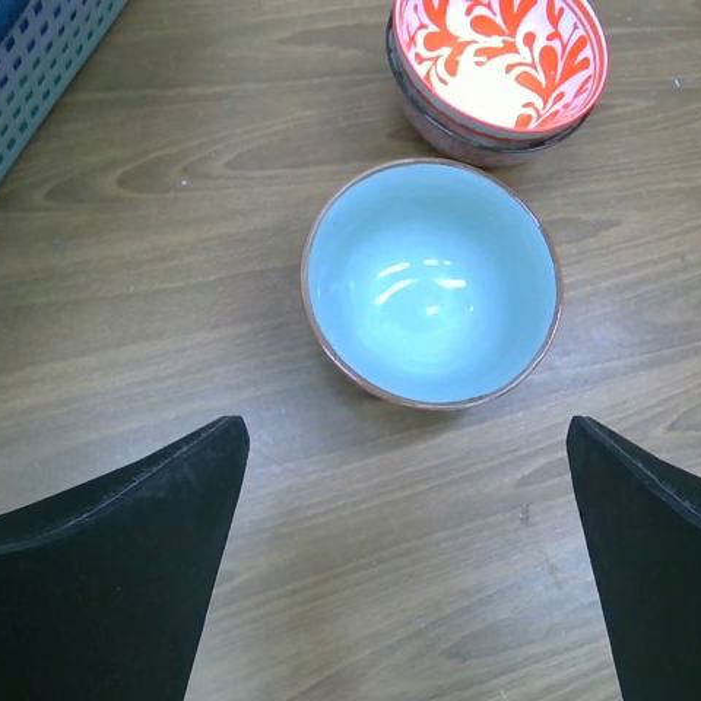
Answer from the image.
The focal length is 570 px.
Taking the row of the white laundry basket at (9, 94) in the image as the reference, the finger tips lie below it.
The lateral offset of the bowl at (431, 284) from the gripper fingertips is 0.7 centimetres right.
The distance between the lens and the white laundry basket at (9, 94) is 25.1 centimetres.
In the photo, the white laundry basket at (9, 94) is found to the left of the gripper.
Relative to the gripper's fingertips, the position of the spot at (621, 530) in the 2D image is lower.
